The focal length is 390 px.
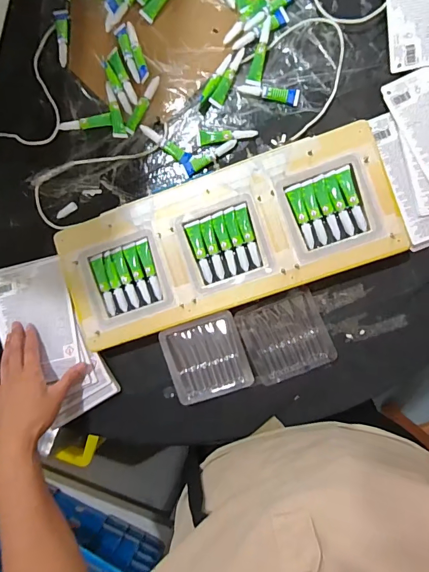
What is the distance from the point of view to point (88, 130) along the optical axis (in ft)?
1.82

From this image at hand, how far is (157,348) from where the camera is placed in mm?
529

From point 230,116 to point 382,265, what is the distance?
0.925ft

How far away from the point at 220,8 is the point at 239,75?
93 millimetres

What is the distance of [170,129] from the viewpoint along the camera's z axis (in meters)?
0.54

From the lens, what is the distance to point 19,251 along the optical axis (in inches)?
22.38

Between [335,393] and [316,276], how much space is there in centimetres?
16.1

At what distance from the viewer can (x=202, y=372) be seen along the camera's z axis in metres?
0.53

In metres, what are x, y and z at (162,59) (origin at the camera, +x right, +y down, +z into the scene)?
(-0.071, -0.309, 0.533)

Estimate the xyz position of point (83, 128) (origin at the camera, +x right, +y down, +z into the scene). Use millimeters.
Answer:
(-184, -220, 548)

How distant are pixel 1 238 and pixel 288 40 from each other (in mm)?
488

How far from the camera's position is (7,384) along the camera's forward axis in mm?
496

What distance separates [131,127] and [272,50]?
8.46 inches

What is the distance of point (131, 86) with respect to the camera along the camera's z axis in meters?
0.53

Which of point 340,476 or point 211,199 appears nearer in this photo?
point 340,476

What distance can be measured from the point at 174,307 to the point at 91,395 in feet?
0.57

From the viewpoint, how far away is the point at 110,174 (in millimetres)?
551

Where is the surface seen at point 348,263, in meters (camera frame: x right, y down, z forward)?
(0.164, -0.028, 0.481)

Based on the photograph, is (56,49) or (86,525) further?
(86,525)

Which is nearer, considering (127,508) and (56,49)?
(56,49)

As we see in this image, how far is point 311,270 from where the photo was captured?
0.49 m

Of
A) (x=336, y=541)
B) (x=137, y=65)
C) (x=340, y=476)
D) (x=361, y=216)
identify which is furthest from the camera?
(x=137, y=65)

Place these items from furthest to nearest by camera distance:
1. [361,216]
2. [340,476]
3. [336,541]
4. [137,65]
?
[137,65] → [361,216] → [340,476] → [336,541]
